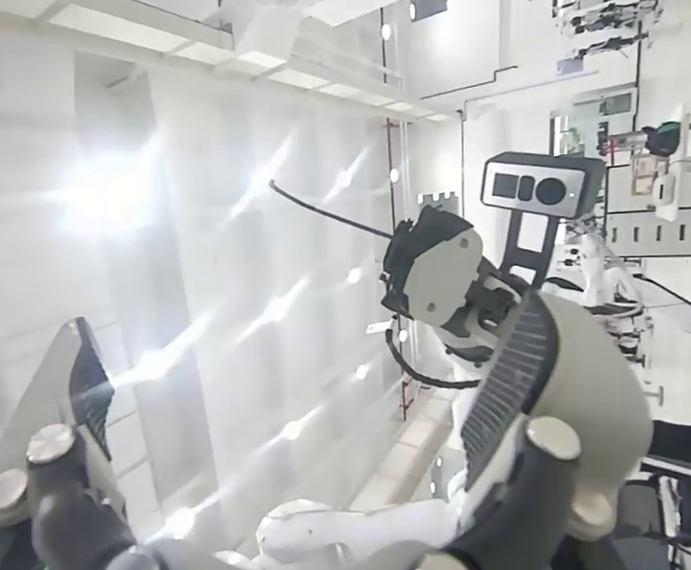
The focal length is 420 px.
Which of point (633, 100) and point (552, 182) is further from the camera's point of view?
point (633, 100)

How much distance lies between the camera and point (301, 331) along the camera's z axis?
19.326 ft

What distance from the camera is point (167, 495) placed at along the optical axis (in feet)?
13.670

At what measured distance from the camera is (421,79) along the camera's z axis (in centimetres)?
700.5

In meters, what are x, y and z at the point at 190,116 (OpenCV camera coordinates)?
(-1.563, -1.677, 3.972)

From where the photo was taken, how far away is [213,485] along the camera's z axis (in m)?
4.314

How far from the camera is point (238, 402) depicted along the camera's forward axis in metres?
4.804

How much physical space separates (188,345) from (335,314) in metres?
2.930

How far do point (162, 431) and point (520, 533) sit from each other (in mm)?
4768

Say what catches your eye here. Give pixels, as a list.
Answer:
- zip tie [316,208]

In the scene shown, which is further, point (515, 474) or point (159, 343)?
point (159, 343)

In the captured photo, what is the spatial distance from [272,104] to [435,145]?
11.435ft

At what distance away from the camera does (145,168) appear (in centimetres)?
358.9

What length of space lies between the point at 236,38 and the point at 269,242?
2.349 m

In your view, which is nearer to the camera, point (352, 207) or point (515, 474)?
point (515, 474)

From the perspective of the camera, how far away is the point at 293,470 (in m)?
5.659

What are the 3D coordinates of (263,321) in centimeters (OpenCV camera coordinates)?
(-107.9, 46.7, 519.0)

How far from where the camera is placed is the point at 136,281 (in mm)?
3717
